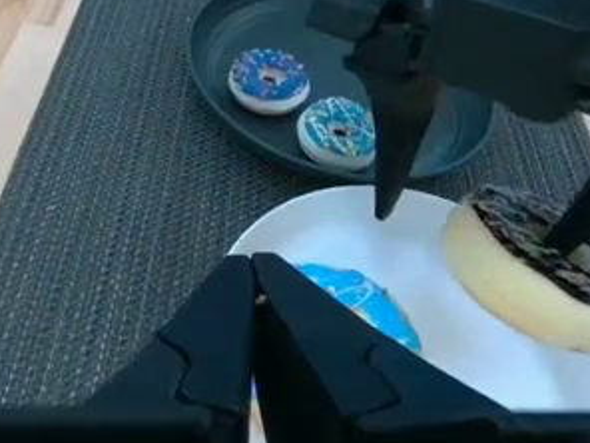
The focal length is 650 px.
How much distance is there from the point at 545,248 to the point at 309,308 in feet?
0.672

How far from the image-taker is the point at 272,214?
0.322 metres

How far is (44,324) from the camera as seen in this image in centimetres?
28.3

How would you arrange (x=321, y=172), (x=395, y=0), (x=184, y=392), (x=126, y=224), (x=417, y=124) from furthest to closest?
(x=321, y=172)
(x=126, y=224)
(x=417, y=124)
(x=395, y=0)
(x=184, y=392)

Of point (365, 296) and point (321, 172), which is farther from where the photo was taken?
point (321, 172)

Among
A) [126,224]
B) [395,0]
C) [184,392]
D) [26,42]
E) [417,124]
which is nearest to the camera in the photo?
[184,392]

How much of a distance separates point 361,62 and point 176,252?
0.131 meters

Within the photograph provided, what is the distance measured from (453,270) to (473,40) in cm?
10.2

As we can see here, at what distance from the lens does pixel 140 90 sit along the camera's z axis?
39.2 cm

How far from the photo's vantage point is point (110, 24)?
0.425 metres

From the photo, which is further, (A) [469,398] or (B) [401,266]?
(B) [401,266]

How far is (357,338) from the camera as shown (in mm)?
77

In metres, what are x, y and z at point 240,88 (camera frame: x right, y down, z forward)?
(-0.033, -0.080, 0.384)

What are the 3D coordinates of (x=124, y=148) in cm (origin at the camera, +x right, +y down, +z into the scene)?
(-9.8, -4.1, 35.9)

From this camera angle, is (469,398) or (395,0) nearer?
(469,398)

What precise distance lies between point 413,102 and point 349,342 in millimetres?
222

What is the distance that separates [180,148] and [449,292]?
0.540 ft

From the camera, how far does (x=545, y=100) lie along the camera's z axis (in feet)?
0.658

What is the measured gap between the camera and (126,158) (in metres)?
0.354

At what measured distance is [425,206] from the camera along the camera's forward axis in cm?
35.7

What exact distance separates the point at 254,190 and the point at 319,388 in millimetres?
298

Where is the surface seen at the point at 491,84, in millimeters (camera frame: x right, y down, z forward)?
(59, -42, 207)

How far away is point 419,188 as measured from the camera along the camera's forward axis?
39.4cm
